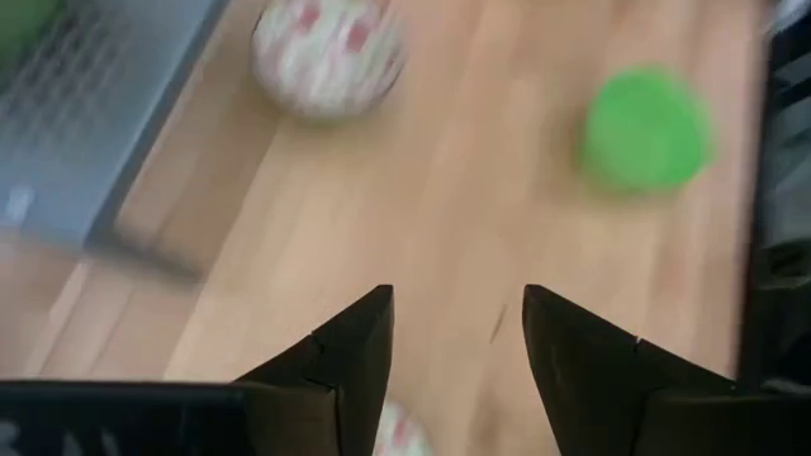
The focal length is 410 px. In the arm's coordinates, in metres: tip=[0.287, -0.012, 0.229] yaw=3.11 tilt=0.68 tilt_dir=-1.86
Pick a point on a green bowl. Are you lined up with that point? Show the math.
Green bowl: pixel (646, 152)
Where the gripper would land if it went straight down: (362, 342)
Offset right in the image ≈ 0.290 m
Offset up in the image ≈ 0.195 m
Image right, in the arm's axes = (cos(yaw), sin(yaw)) = (cos(3.11), sin(3.11)) = (-1.000, 0.032)
Image up, in the arm's axes = (-sin(yaw), cos(yaw)) = (-0.032, -1.000)
Move = offset right * image right + offset up * image up = 0.290 * (-1.000, 0.032) + 0.195 * (-0.032, -1.000) = (-0.296, -0.186) m
Goal = tip + move = (0.287, -0.012) + (-0.296, -0.186) = (-0.009, -0.198) m
Length of the move = sqrt((-0.296)^2 + (-0.186)^2) = 0.350 m
Lined up (within 0.02 m)? 0.350 >= 0.02, so no
